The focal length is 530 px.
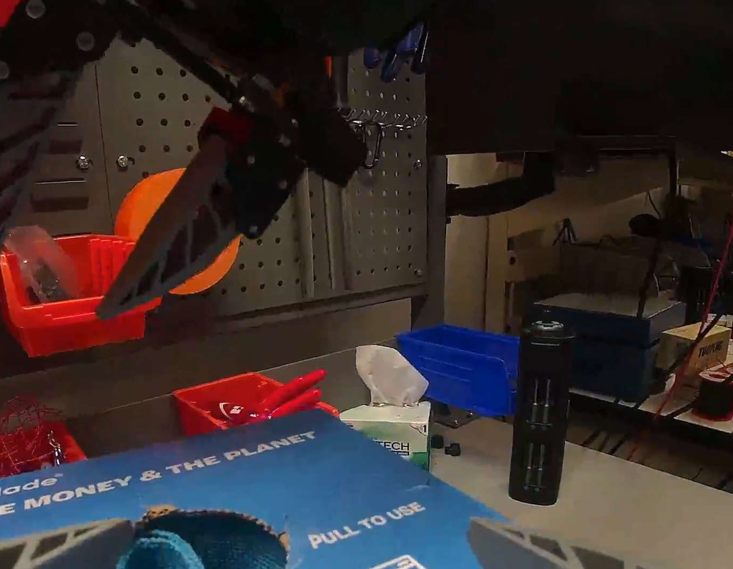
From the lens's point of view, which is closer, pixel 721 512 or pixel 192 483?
pixel 192 483

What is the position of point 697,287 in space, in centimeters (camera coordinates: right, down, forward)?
(68.7, -0.7, 109.2)

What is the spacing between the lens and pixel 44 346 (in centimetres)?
32.2

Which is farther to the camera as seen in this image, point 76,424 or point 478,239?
point 478,239

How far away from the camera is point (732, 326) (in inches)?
47.74

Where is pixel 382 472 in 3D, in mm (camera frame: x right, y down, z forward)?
(7, 65, 177)

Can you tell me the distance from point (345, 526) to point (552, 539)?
0.237 feet

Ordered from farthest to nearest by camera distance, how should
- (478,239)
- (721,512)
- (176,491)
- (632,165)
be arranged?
1. (478,239)
2. (632,165)
3. (721,512)
4. (176,491)

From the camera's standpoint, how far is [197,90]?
54.2 cm

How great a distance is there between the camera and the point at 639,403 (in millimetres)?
855

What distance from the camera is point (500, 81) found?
557 millimetres

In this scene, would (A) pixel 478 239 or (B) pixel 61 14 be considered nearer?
(B) pixel 61 14

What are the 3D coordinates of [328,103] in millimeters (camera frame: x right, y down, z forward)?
(-12, -62, 184)

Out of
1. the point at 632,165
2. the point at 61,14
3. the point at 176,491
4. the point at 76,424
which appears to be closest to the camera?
the point at 61,14

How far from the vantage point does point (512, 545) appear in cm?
9.1

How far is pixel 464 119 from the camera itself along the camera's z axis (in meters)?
0.580

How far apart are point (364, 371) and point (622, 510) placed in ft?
1.134

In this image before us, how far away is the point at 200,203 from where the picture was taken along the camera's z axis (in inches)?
6.95

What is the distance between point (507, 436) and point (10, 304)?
0.671 m

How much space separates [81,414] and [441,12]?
0.545 m

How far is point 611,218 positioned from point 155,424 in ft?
4.461

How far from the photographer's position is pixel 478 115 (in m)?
0.573

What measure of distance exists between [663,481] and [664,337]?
1.039 feet
